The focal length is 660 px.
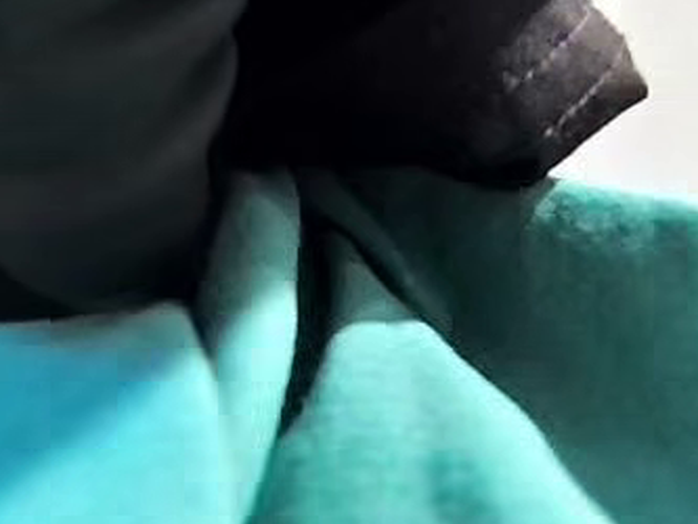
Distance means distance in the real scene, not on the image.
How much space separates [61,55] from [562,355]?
60mm

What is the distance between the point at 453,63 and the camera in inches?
3.28

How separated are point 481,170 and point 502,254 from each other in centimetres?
1.2

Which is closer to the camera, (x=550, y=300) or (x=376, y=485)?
(x=376, y=485)

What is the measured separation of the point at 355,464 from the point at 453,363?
0.016m

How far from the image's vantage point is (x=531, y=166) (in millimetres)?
87

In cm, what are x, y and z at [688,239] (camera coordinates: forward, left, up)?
(7.5, -3.9, 0.2)

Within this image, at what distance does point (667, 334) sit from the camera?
0.239 feet

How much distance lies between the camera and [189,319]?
7.2 centimetres

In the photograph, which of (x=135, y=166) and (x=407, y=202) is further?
(x=407, y=202)

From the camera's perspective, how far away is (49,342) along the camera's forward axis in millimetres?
63

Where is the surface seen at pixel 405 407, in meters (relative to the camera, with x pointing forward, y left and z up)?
(0.064, -0.006, -0.014)

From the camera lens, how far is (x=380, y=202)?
0.297ft

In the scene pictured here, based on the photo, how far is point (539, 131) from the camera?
0.086 metres

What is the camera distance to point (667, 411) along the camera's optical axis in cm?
7.0

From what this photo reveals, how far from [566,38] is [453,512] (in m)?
0.063

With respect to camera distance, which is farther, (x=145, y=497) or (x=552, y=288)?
(x=552, y=288)

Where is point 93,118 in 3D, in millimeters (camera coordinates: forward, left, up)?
(62, 24, 13)

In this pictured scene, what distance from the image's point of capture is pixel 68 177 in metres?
0.065

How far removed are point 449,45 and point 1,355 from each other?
0.061 metres

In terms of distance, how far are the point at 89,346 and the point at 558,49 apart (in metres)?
0.068
